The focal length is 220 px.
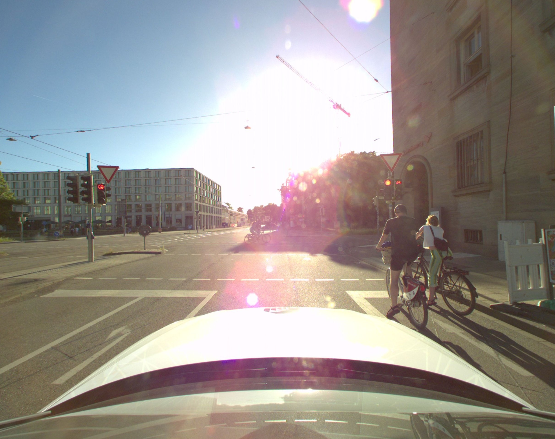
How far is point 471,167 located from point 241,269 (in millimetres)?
9807

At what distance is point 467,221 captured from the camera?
28.9ft

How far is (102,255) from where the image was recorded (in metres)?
11.6

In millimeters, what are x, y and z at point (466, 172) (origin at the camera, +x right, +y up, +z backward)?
(7561, 1830, -8852)

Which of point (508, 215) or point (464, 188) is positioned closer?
point (508, 215)

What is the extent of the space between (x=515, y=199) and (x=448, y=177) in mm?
3033

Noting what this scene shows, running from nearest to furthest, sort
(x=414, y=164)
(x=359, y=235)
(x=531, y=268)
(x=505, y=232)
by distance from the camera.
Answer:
(x=531, y=268), (x=505, y=232), (x=414, y=164), (x=359, y=235)

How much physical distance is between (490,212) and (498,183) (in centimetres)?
100

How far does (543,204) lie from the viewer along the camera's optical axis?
6.25 meters

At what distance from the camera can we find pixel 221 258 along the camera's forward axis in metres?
10.00

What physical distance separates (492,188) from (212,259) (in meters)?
11.0

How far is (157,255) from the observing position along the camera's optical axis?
1089 cm

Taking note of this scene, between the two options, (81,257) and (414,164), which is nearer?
(81,257)

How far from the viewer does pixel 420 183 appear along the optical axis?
1368cm

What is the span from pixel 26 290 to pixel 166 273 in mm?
2970

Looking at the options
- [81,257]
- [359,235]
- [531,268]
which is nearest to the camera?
[531,268]

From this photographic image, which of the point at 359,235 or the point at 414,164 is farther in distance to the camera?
the point at 359,235

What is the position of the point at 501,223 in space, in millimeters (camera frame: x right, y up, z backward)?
(7240, -124, -7121)

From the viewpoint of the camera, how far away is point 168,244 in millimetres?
16904

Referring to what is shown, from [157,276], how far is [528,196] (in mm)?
11398

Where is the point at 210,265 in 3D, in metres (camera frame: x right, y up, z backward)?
(-2.59, -1.74, -8.50)

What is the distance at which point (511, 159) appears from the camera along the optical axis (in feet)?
23.3

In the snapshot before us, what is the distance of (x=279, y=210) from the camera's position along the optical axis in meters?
78.7
